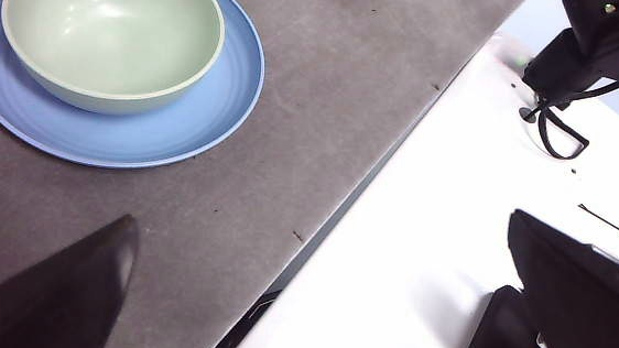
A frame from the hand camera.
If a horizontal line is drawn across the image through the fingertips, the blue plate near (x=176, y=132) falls above it.
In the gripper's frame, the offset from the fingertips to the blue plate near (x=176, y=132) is 11.1 cm left, 7.6 cm down and 23.4 cm forward.
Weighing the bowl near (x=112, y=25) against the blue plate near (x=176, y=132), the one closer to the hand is the blue plate.
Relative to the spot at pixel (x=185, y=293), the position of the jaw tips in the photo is higher.
